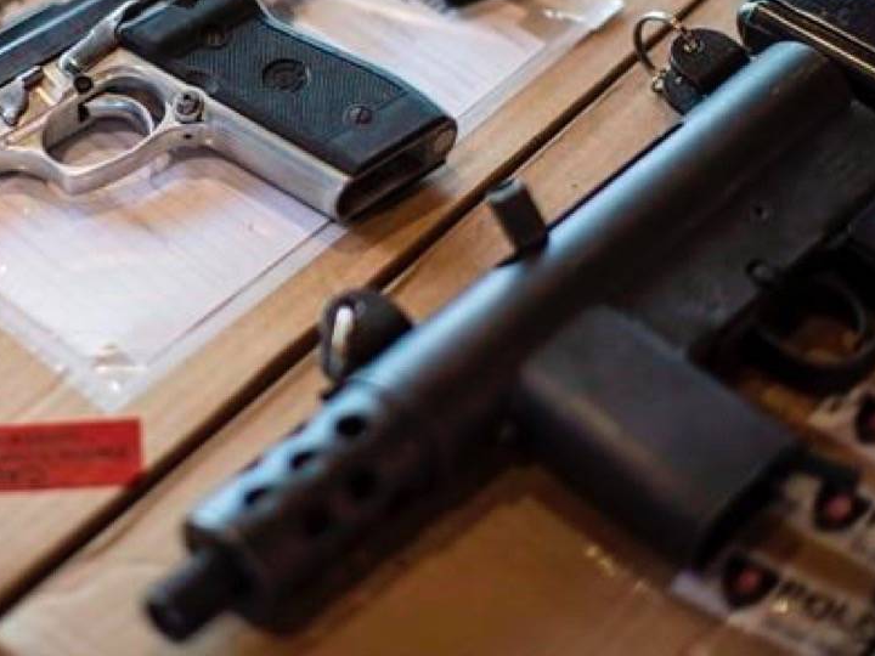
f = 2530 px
[request] What's the camera depth reading for the black grip panel on pistol at (298, 88)? I need it in centimeters. Digits only.
[reply] 81.6
[request] please estimate depth for the white label at (213, 209)
I need it in centimeters. Digits only.
[reply] 82.0
[request] Depth of the surface at (208, 67) from the viewer? I need it in centimeters. Digits only.
[reply] 82.6
[request] From where this photo was taken, how far away is the pistol trigger guard at (111, 107)? I need it in centimeters. Digits only.
[reply] 83.5
[request] What depth would a depth sensor at the camera report for the surface at (301, 324)? I need it in centimeters. Digits only.
[reply] 78.8
[request] how far is the surface at (54, 418) from the black grip panel on pistol at (298, 88) in real life
I need it in centimeters. Digits only.
[reply] 13.5
